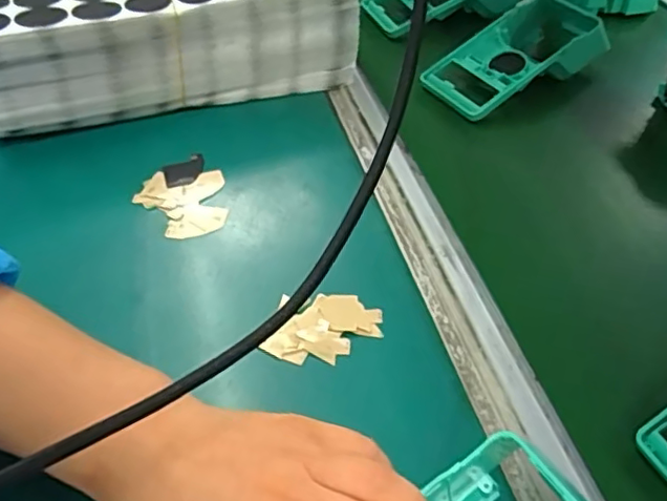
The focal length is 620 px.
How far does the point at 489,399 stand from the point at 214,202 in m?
0.246

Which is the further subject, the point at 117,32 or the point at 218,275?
the point at 117,32

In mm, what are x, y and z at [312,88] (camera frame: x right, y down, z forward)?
(-18, -149, 568)

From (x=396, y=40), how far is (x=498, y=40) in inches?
4.45

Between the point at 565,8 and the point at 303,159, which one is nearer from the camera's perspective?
the point at 303,159

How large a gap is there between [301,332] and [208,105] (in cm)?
26.4

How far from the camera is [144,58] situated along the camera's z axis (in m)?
0.500

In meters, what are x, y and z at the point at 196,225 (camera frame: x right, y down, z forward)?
(-0.095, -0.019, 0.455)

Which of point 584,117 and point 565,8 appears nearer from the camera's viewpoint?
point 584,117

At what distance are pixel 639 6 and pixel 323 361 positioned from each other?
0.585 metres

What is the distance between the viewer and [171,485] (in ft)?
0.843

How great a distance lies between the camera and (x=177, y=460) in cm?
26.3

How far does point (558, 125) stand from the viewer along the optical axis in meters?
0.532

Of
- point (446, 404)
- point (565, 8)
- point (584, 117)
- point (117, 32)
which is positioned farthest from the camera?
point (565, 8)

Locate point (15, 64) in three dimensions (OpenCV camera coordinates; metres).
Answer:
(-0.228, -0.135, 0.471)

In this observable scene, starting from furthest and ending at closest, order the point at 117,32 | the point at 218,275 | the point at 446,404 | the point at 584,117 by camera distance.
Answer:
the point at 584,117, the point at 117,32, the point at 218,275, the point at 446,404

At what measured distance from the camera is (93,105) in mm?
514

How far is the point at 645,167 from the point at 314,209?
0.908 ft

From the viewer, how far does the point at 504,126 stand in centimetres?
54.2

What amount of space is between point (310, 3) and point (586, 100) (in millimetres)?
268

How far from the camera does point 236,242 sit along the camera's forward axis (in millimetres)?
445

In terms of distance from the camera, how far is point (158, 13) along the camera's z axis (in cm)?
48.6

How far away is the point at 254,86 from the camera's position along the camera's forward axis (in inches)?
21.81
